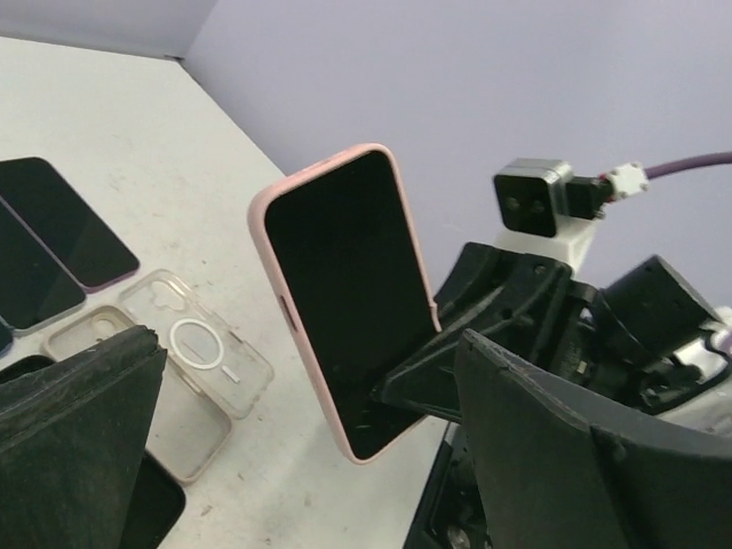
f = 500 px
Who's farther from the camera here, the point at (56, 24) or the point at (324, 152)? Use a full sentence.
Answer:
Checking the point at (56, 24) against the point at (324, 152), the farther from the camera turns out to be the point at (324, 152).
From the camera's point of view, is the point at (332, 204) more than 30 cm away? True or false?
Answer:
false
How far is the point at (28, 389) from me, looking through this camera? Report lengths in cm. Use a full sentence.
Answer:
The range from the camera to the point at (28, 389) is 8.8 cm.
